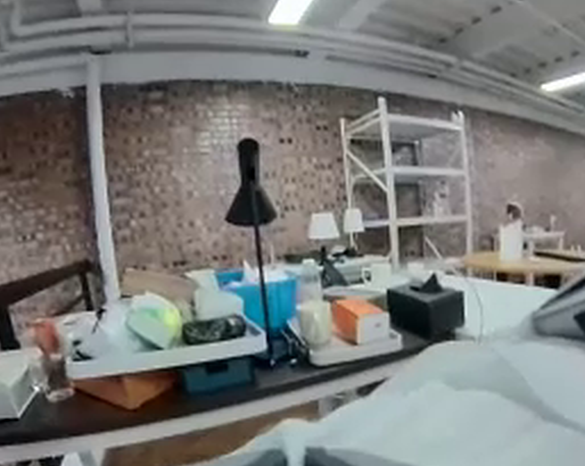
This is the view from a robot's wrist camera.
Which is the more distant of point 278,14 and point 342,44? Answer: Point 342,44.
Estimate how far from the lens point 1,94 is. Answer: 2.17 metres.
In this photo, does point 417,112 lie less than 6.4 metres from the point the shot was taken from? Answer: Yes.
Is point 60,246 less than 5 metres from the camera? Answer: Yes.
